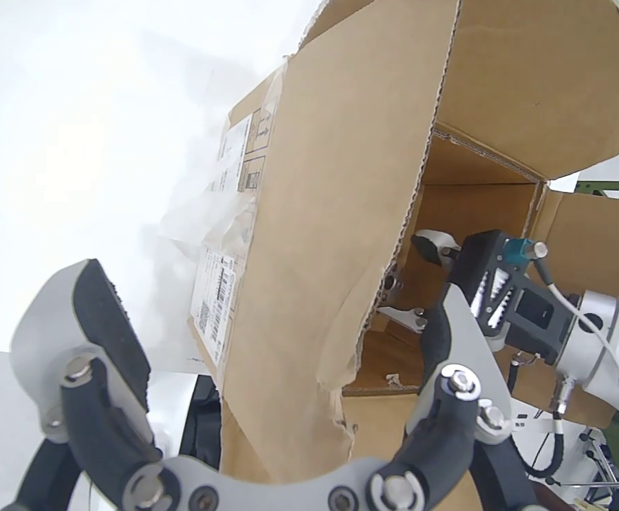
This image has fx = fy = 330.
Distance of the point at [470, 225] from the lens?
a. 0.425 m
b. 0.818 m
a
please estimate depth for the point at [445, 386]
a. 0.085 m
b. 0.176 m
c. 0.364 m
a
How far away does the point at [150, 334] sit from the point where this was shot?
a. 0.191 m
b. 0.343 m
b
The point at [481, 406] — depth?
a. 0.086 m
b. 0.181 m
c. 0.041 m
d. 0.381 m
a
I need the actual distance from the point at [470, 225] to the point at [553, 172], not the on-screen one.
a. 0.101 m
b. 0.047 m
a
